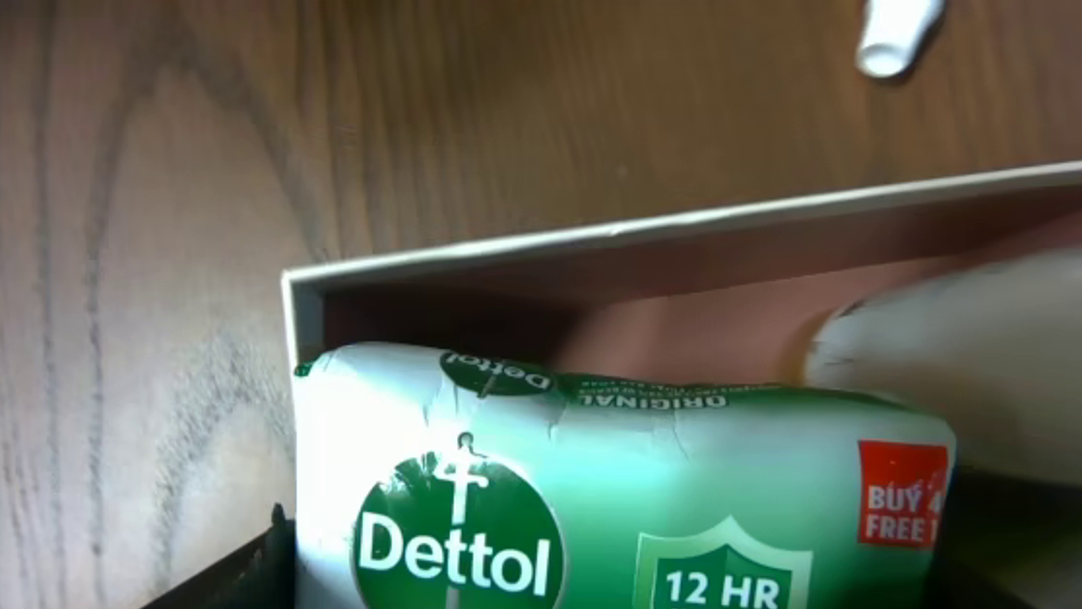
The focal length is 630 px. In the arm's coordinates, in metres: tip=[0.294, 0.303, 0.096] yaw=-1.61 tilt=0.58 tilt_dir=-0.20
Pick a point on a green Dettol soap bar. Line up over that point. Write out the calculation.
Green Dettol soap bar: at (590, 536)
Spot straight below the gripper: (598, 577)
Offset right in the picture ≈ -0.002 m
Offset up in the picture ≈ 0.009 m
Picture right, in the arm's axes = (cos(yaw), sin(yaw)) = (cos(-1.61), sin(-1.61)) = (-0.039, -0.999)
Picture up, in the arm's axes = (-sin(yaw), cos(yaw)) = (0.999, -0.039)
Move = offset right × picture right + offset up × picture up = -0.002 × (-0.039, -0.999) + 0.009 × (0.999, -0.039) = (0.009, 0.002) m
Target = tip + move = (0.294, 0.303) + (0.009, 0.002) = (0.303, 0.305) m
Length of the move = √(0.009² + 0.002²) = 0.009 m
Already lined up (within 0.02 m)? 0.009 < 0.02, so yes
